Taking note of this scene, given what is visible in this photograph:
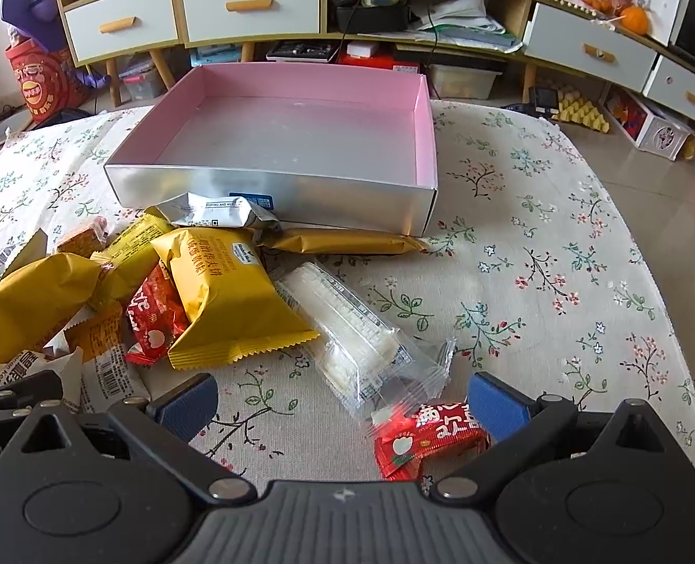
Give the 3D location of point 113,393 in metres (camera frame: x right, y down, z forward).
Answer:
(-0.134, 0.064, 0.186)

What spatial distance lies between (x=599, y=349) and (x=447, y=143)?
0.766 feet

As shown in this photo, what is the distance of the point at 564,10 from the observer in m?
0.710

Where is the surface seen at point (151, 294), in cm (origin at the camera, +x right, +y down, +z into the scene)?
(-10.8, 0.7, 19.5)

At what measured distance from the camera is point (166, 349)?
19.3 centimetres

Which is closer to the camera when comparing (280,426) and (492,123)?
(280,426)

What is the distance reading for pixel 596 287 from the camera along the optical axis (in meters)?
0.255

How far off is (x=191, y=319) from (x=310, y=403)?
77 mm

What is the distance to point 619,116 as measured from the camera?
3.544ft

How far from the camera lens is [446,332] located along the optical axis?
229 mm

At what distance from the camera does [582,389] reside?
0.677ft

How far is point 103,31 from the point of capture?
2.458 ft

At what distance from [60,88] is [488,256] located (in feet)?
4.681

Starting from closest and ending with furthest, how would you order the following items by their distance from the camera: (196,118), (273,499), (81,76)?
1. (273,499)
2. (196,118)
3. (81,76)

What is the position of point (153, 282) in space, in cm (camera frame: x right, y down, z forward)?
(-11.2, 0.0, 20.4)

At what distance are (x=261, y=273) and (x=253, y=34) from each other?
93.7cm

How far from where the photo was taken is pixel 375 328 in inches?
7.52

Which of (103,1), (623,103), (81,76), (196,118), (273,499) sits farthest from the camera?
(623,103)

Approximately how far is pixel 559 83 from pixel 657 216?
0.576 meters

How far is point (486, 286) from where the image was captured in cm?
25.1

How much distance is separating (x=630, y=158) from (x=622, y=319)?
1.118 metres

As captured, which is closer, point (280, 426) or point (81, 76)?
point (280, 426)

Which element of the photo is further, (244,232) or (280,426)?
(244,232)
